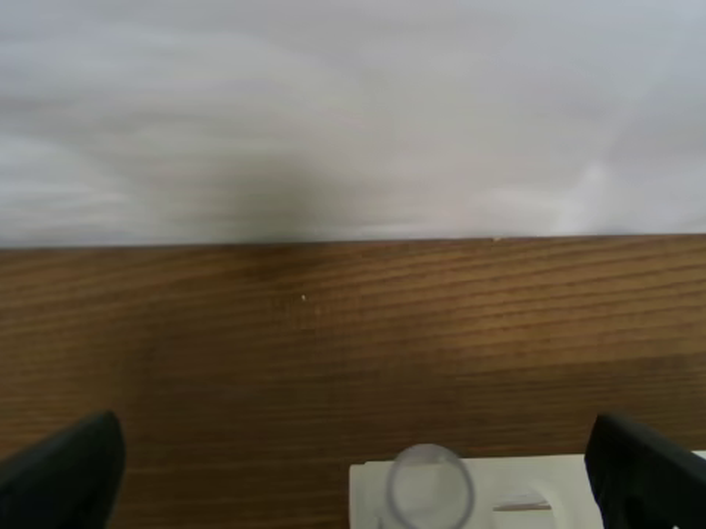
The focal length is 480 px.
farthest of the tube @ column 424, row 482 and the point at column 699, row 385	point at column 699, row 385
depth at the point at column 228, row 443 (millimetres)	219
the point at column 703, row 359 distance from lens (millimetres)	245
